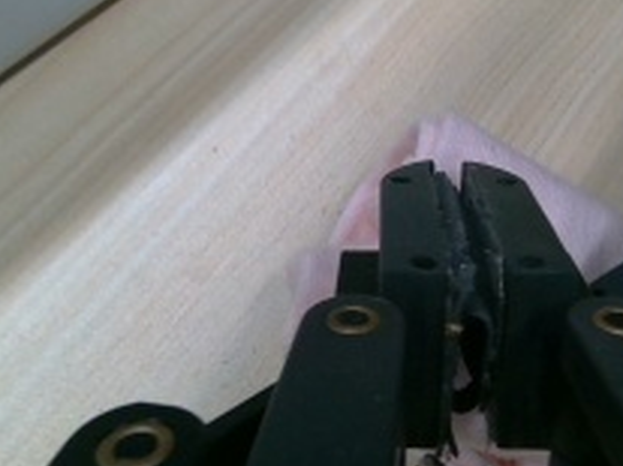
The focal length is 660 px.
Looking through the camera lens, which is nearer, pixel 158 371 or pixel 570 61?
pixel 158 371

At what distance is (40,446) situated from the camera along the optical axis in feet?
0.434

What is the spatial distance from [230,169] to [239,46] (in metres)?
0.036

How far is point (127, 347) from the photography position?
138mm

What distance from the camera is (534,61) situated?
0.530ft

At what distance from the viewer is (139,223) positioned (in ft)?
0.489

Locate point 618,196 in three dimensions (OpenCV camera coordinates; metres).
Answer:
(0.072, -0.008, 0.145)

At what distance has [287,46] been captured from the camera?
16.7 cm

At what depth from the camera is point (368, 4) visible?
0.561 ft

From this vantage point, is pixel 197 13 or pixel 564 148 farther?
pixel 197 13

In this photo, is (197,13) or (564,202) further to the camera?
(197,13)

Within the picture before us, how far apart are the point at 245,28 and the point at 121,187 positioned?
0.052 m

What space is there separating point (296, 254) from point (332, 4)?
72mm

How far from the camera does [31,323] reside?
0.142 m

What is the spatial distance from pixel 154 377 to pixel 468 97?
0.315 ft

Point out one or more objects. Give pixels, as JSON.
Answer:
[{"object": "pink cloth", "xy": [549, 205]}]

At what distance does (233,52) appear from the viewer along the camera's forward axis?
0.166 meters

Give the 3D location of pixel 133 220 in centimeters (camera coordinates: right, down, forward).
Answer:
(-3.8, -0.3, 14.9)
